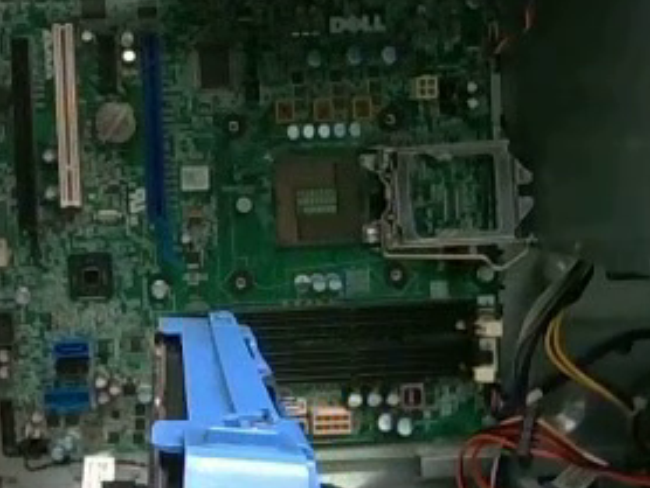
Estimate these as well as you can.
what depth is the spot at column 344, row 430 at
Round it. 45cm.
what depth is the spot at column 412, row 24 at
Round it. 45cm.
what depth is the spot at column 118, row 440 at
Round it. 44cm.
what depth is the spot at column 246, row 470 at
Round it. 13cm.
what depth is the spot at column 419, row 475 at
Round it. 48cm.
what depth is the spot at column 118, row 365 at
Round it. 44cm.
